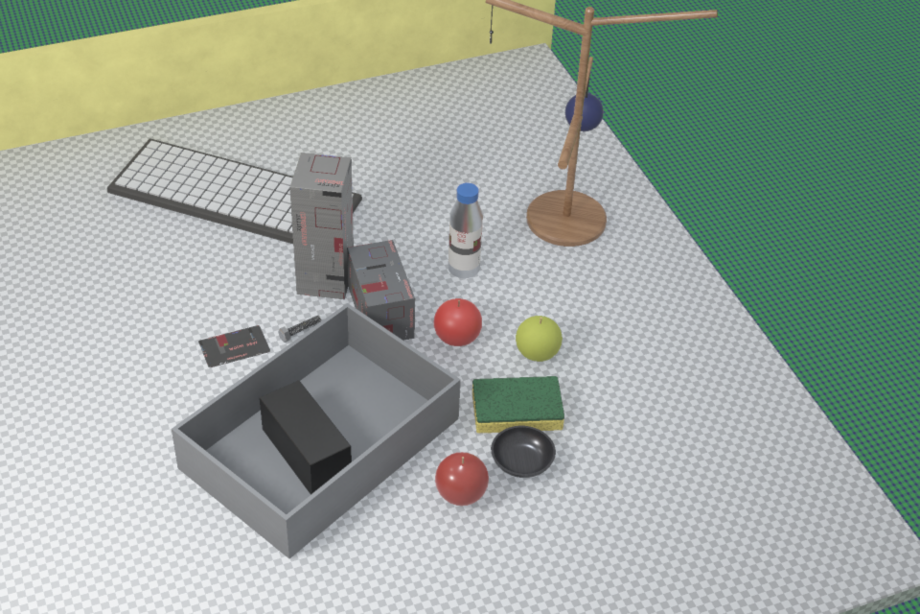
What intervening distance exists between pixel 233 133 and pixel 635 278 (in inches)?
27.00

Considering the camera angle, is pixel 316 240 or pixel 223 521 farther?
pixel 316 240

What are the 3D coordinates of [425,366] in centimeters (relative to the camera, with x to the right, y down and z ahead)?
(-4.5, 7.5, 182.4)

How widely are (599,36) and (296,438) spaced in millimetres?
2293

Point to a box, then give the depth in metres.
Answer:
(304,435), 1.733 metres

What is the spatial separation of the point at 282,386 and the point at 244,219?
340 millimetres

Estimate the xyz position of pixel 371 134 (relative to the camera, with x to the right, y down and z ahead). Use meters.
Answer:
(-0.141, -0.273, 2.267)

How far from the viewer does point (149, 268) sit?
2.03 m

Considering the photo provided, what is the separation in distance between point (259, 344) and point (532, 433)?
0.40 metres

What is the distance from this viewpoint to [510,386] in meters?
1.85

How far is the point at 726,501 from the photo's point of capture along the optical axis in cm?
176.4

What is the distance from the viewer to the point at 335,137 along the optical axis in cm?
225.9

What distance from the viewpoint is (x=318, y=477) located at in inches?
67.92

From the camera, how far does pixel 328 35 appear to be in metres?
2.29

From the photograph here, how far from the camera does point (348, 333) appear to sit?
1.91m

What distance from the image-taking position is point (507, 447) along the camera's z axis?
180.7cm

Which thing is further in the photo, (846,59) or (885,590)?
(846,59)

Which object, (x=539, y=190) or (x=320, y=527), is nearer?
(x=320, y=527)
